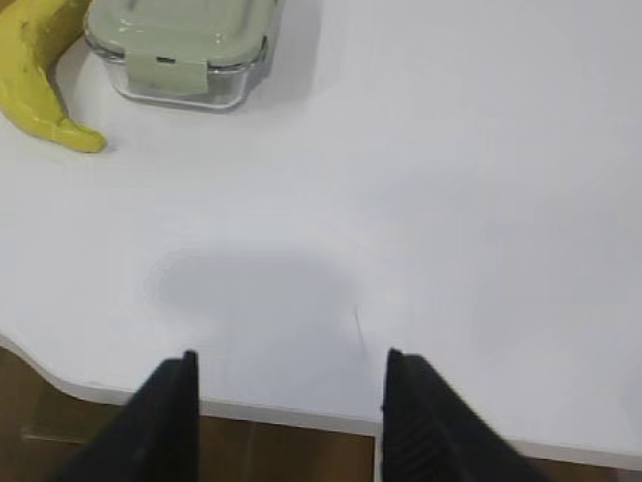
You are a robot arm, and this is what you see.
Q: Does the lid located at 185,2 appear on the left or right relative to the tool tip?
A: Left
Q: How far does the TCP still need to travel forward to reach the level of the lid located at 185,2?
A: About 12.1 in
